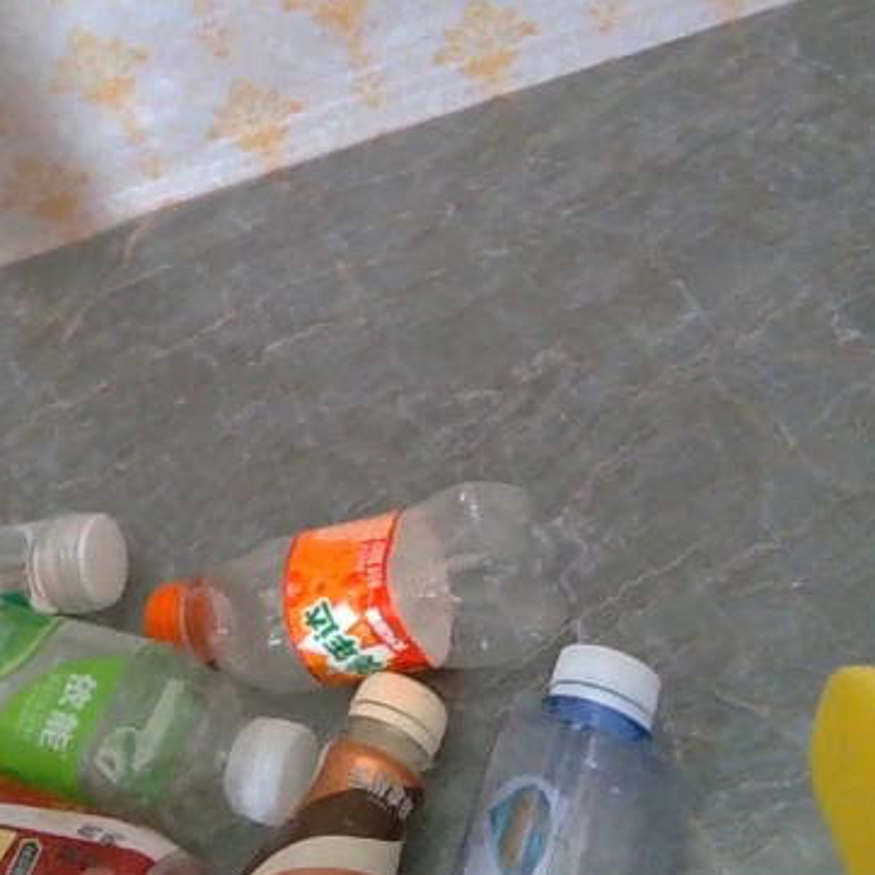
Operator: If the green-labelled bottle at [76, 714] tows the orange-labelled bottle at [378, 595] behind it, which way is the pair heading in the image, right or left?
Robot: left
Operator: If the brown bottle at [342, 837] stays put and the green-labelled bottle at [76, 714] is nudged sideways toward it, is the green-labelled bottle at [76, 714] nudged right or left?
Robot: right
